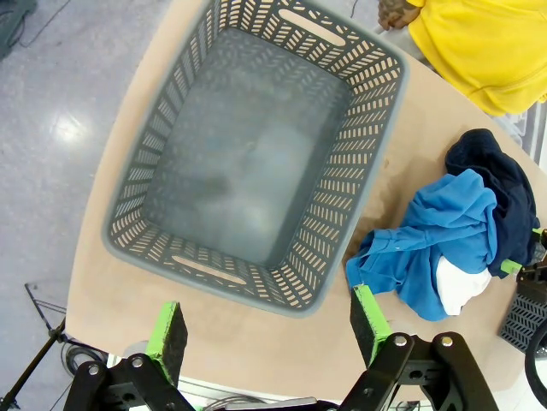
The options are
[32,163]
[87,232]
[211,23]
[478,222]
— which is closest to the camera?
[211,23]

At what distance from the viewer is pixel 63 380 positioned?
1.18m

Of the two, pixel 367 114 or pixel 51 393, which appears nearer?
pixel 367 114

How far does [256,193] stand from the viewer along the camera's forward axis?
396 millimetres

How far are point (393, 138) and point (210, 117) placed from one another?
0.27 m

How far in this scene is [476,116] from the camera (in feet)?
1.53

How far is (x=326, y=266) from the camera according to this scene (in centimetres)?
30.5

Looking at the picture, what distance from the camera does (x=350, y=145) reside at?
356mm

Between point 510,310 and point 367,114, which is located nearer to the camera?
point 367,114

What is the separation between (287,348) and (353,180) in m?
0.28

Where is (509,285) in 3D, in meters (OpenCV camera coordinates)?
(0.549, 0.180, 0.550)

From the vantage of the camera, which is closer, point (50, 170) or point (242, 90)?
point (242, 90)

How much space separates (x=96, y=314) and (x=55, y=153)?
105.5cm

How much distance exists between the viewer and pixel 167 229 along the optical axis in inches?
14.84

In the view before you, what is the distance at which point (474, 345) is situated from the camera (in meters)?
0.55

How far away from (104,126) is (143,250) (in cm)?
108.3

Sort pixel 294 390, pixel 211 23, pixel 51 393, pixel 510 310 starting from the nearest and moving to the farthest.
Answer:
pixel 211 23 → pixel 294 390 → pixel 510 310 → pixel 51 393

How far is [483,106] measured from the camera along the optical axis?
578 mm

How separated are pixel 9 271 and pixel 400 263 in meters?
1.62

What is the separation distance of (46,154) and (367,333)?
4.687 feet

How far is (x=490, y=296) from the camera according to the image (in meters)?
0.54

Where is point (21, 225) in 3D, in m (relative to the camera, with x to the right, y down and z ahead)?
(-1.146, 0.081, 1.078)

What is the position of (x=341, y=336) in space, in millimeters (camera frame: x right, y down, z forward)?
(110, 204, 457)
